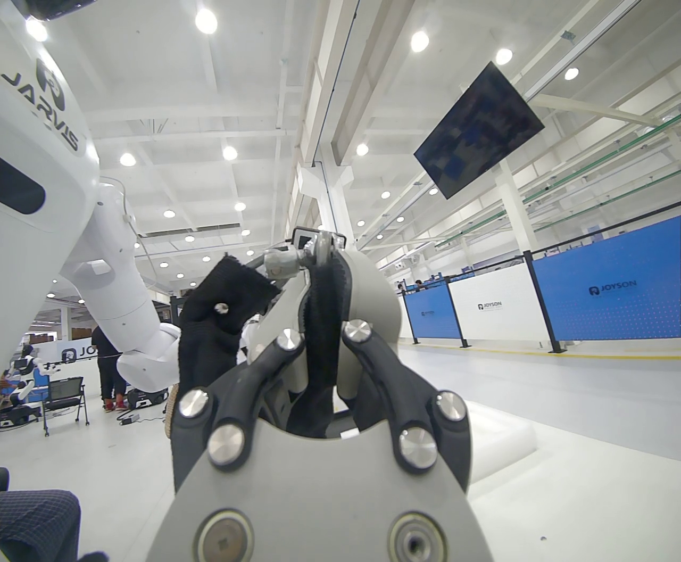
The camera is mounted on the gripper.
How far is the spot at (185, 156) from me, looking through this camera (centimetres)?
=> 358.5
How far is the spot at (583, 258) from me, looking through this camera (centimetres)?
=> 239.8
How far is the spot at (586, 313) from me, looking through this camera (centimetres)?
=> 243.4
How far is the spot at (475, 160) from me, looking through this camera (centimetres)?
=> 288.4
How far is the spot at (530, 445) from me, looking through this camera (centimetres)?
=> 40.8
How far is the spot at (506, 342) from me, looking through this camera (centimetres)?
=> 359.5
